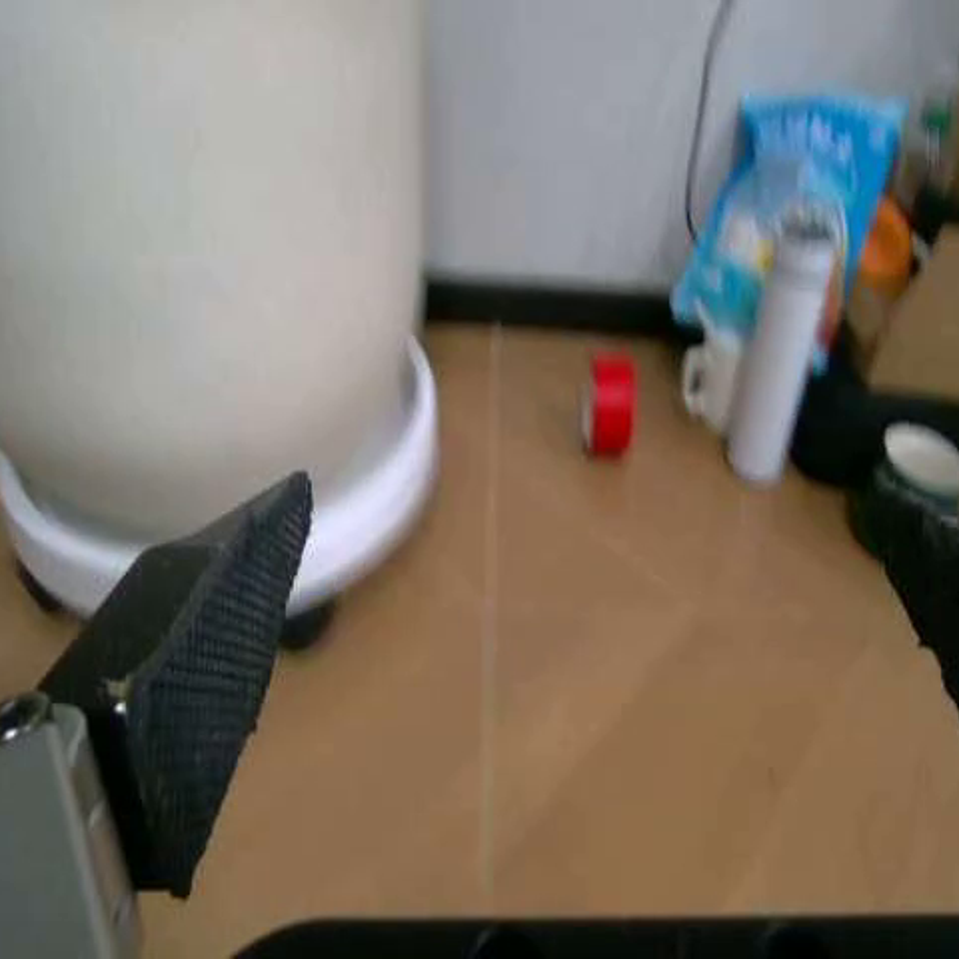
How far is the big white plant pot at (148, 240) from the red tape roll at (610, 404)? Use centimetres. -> Around 48.4 cm.
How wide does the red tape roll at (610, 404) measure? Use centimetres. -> Around 5.8 cm.
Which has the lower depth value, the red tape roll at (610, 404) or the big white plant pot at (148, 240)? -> The big white plant pot.
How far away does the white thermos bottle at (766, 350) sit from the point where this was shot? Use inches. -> Around 28.2 in.
